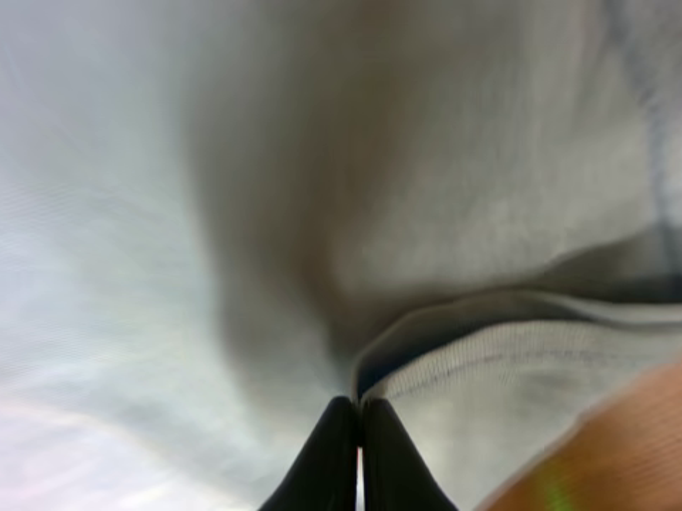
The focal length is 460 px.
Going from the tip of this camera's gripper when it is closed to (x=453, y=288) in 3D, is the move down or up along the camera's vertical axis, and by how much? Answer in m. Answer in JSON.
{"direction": "up", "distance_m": 0.027}

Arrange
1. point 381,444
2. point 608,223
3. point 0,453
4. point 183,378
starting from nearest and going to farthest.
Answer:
point 381,444
point 608,223
point 183,378
point 0,453

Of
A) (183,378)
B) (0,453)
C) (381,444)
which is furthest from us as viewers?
(0,453)

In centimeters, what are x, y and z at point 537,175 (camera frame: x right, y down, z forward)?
(3.8, -1.6, 8.8)

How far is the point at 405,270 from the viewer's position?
0.336 feet

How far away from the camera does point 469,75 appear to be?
0.079 m

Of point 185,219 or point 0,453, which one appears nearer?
point 185,219

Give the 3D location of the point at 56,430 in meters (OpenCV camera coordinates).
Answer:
(-0.085, 0.053, 0.140)

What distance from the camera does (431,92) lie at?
0.081m

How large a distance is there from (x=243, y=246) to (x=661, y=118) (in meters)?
0.085

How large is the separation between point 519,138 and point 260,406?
98 millimetres

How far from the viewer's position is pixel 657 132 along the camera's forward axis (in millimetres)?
82

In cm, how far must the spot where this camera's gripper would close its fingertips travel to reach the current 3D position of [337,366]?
2.7

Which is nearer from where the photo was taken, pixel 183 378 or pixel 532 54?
pixel 532 54

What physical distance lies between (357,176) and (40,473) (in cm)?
14.7

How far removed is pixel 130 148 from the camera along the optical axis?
90mm

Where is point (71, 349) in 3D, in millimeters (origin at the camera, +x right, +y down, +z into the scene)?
(-70, 24, 121)

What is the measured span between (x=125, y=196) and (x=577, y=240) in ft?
0.310

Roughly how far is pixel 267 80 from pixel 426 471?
68 millimetres

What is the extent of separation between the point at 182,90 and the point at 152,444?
11.1 cm

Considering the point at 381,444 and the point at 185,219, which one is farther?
the point at 185,219

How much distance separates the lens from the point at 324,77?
81 millimetres

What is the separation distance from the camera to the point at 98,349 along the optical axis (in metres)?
0.121

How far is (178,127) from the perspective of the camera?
0.087m

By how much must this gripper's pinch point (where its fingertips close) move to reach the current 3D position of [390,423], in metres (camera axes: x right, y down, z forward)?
(0.005, -0.006, -0.017)

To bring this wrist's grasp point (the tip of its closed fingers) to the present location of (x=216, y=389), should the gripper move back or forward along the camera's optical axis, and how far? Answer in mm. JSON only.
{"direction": "forward", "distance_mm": 33}

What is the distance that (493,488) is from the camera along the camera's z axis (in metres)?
0.148
